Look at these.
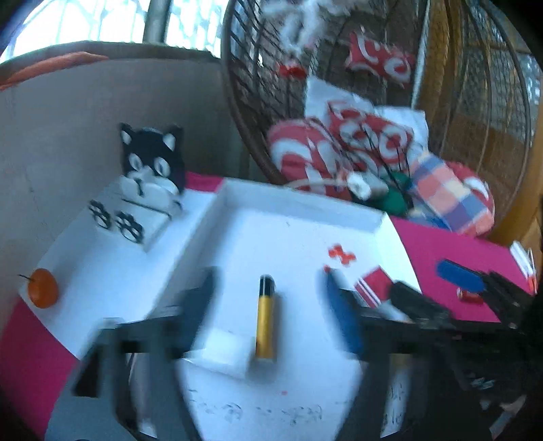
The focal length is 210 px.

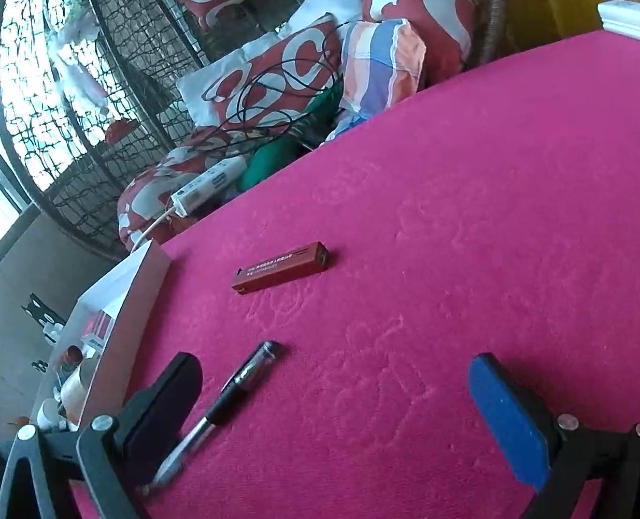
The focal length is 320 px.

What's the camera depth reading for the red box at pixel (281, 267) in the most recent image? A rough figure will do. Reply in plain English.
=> The red box at pixel (281, 267) in the most recent image sits 212 mm from the camera.
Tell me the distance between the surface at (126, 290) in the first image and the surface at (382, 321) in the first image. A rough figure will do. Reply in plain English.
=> The surface at (126, 290) in the first image and the surface at (382, 321) in the first image sit about 222 mm from each other.
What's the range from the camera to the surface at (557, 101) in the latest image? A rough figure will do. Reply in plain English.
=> The surface at (557, 101) in the latest image lies at roughly 174 mm from the camera.
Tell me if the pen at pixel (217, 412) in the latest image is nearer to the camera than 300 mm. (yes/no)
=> yes
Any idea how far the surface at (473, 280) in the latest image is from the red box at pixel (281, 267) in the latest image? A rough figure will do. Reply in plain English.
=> distance from the surface at (473, 280) in the latest image to the red box at pixel (281, 267) in the latest image is roughly 123 mm
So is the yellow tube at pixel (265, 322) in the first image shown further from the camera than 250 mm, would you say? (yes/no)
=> no
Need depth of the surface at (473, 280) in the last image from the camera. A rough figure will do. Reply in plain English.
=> The surface at (473, 280) in the last image appears at a camera distance of 137 mm.
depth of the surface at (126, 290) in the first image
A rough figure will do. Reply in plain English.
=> The camera sees the surface at (126, 290) in the first image at a depth of 172 mm.
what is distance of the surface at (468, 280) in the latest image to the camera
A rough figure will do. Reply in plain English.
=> Measured from the camera, the surface at (468, 280) in the latest image is 138 mm away.
